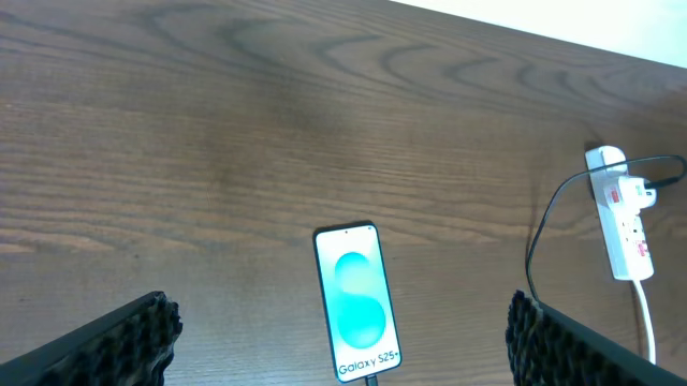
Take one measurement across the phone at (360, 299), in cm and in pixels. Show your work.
Real size ≈ 7.5 cm
Edges: (324, 306), (390, 295)
Size in pixels = √((390 - 324)² + (306 - 295)²) = 67 px
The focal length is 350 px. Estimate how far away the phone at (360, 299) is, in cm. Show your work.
Distance = focal length × real size / size in pixels = 350 × 7.5 / 67 = 39.2 cm
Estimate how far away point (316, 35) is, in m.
0.447
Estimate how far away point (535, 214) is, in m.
0.497
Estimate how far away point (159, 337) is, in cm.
9.1
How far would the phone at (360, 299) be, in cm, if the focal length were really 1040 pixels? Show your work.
Distance = focal length × real size / size in pixels = 1040 × 7.5 / 67 = 116.4 cm
